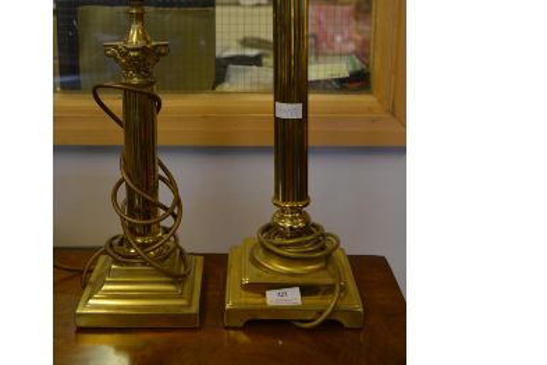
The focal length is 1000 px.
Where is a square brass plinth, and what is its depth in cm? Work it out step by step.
Location: (308, 284)
Endpoints: (226, 286), (359, 298)
Size in the image = sqrt((359 - 226)^2 + (298 - 286)^2) = 134 px
Actual size ≈ 14.5 cm
Depth = focal length * actual size / size in the image = 1000 * 14.5 / 134 = 108.2 cm
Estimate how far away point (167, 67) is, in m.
1.312
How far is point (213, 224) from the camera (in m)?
1.331
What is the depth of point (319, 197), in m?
1.312
